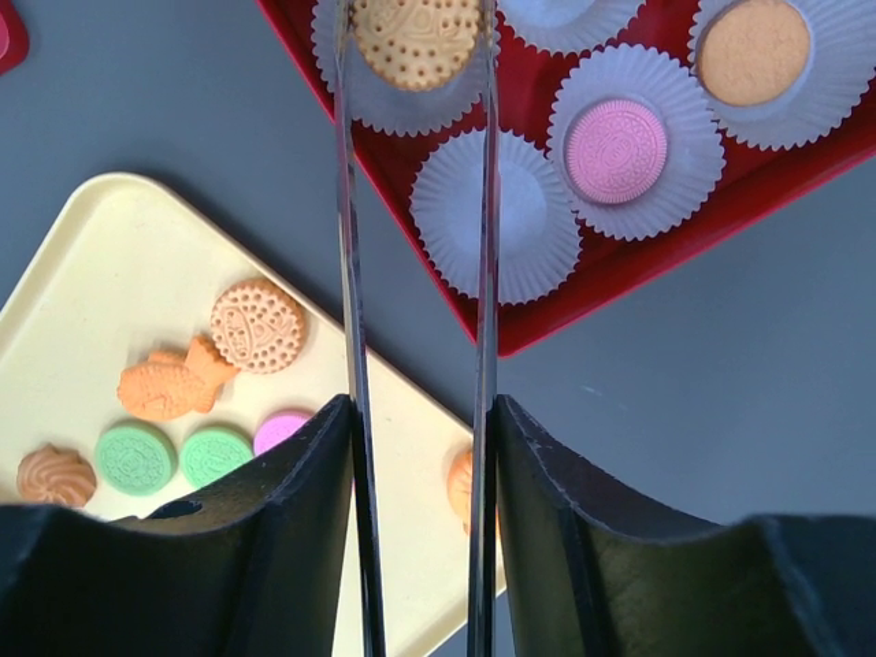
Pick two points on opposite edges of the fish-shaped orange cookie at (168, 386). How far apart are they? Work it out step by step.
Real span ≈ 5.9 cm
Edge pixels: (122, 403), (229, 364)
Span in the image = √((229 - 122)² + (403 - 364)²) = 114 px
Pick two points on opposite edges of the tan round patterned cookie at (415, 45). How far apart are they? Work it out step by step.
Real span ≈ 4.1 cm
Edge pixels: (359, 45), (474, 45)
Span in the image = 474 - 359 = 115 px
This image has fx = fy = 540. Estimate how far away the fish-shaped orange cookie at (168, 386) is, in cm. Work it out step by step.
Depth = focal length · real span / span in the image = 540 · 5.9 / 114 = 27.9 cm
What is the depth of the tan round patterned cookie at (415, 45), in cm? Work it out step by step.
Depth = focal length · real span / span in the image = 540 · 4.1 / 115 = 19.3 cm
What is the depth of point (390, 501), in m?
0.31
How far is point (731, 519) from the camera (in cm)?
30.8
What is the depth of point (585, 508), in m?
0.07
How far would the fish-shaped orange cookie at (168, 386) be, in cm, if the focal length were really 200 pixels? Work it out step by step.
Depth = focal length · real span / span in the image = 200 · 5.9 / 114 = 10.4 cm
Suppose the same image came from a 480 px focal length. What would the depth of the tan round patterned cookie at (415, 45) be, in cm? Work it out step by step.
Depth = focal length · real span / span in the image = 480 · 4.1 / 115 = 17.1 cm
